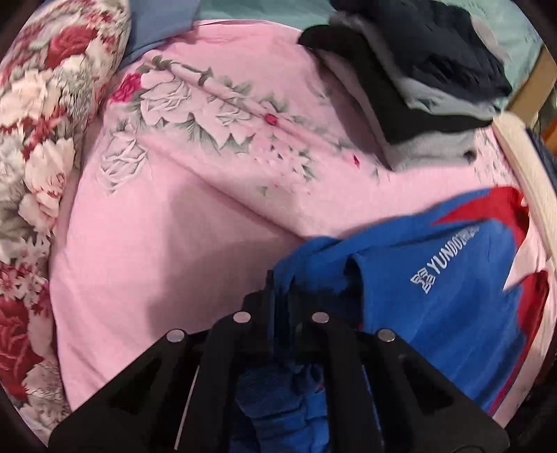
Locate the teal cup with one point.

not found

Give me the range from the camera to the bed seen at x=174, y=227.

about 14 cm

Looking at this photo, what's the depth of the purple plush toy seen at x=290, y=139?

not in this picture

